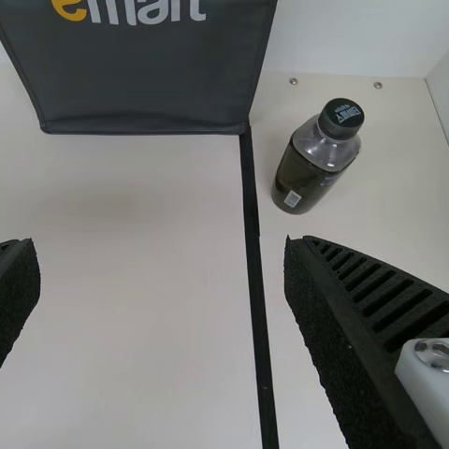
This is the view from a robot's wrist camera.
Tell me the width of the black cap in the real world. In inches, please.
Roughly 1.5 inches.

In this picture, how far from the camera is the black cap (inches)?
The depth is 13.7 inches.

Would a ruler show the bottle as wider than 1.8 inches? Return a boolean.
true

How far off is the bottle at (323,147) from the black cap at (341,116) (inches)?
It's about 1.4 inches.

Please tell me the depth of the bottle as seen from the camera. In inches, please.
Approximately 14.5 inches.

